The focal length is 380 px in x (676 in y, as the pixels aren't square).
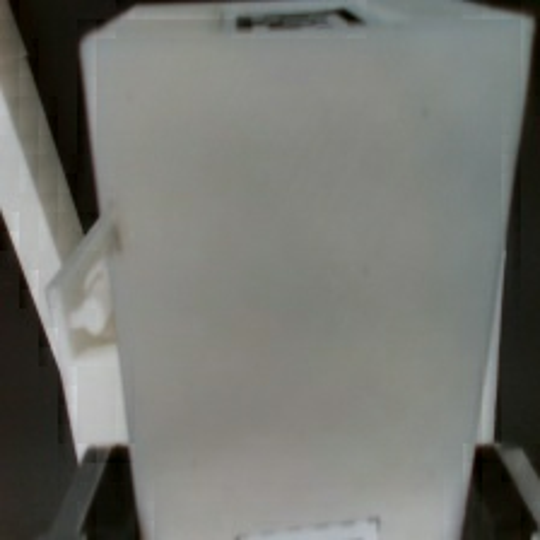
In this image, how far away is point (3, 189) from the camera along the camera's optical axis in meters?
0.201

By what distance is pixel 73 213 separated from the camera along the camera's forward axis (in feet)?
0.736

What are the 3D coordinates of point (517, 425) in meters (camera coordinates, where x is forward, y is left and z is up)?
(0.272, -0.173, -0.064)

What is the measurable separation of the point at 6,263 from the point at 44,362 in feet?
0.135

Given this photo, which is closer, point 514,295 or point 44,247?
point 44,247

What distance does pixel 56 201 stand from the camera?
8.49 inches

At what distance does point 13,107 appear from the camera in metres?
0.197

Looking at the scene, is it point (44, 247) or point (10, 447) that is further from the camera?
point (10, 447)

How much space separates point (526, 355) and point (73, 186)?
0.982 ft

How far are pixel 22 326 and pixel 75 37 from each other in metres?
0.108

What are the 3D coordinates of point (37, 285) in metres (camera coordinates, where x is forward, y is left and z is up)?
(0.217, 0.134, -0.006)

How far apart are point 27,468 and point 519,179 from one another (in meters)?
0.337

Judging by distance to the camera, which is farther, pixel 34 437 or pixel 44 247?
pixel 34 437

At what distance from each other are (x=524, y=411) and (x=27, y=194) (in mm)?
325

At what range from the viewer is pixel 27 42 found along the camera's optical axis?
0.208 meters

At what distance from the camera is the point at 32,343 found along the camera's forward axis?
24.1cm

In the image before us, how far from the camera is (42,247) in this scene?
0.695ft

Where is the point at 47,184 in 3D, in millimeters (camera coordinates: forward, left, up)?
(211, 125, 25)

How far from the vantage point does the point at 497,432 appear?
0.893ft

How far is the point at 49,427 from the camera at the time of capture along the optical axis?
0.254 meters

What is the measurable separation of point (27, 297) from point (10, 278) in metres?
0.011
